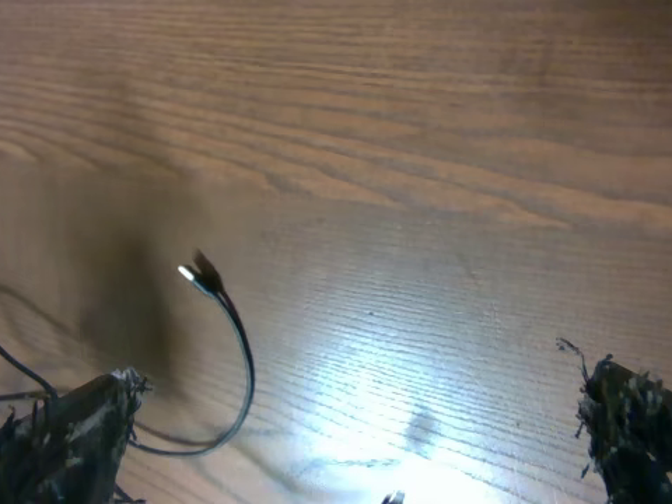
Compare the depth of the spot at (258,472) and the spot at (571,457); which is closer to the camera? The spot at (571,457).
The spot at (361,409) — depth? 32.4 centimetres.
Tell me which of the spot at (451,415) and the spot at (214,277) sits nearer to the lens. The spot at (451,415).
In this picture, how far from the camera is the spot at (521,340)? 28.4 centimetres.
